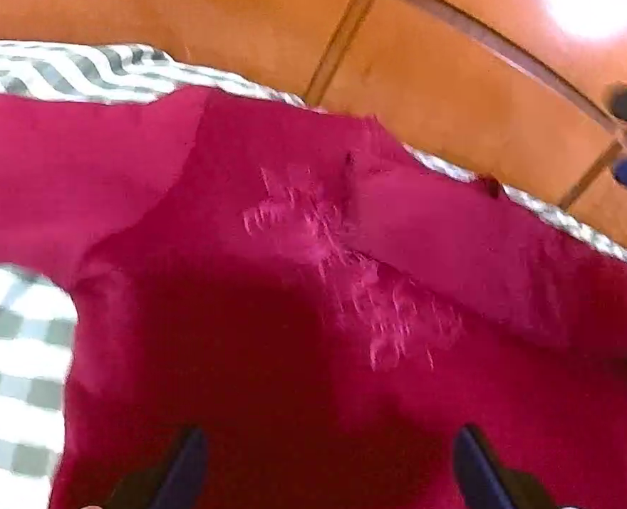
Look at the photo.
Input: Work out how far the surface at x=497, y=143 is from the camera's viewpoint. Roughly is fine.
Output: 0.48 meters
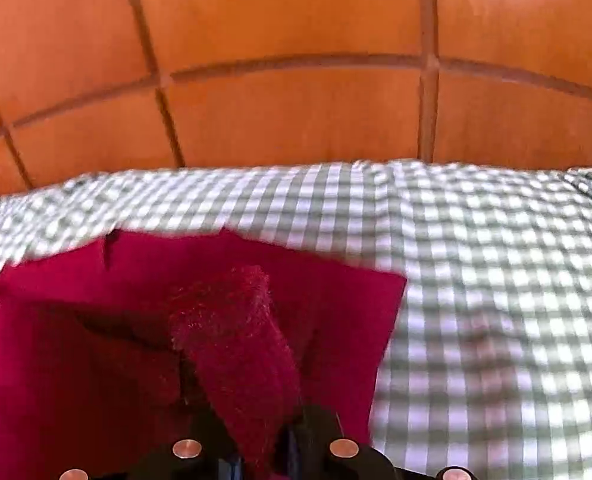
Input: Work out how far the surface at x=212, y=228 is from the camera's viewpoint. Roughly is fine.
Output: 0.39 meters
